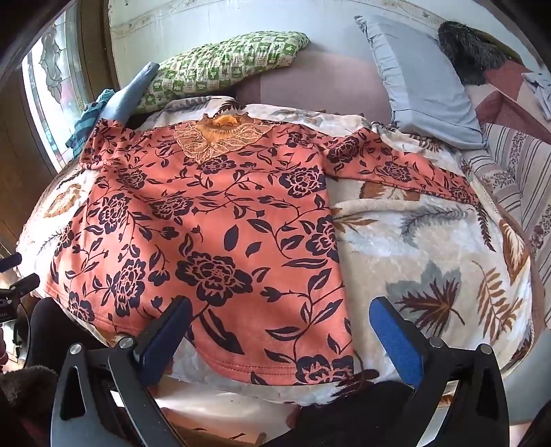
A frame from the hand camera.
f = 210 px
closer one? point (222,314) / point (313,122) point (222,314)
Need the farther of point (339,89) and point (206,283) from the camera. point (339,89)
camera to point (406,98) distance pls
(in mm) 419 mm
If I'm looking through this camera, how far away is point (201,225)? (in mm) 264 mm
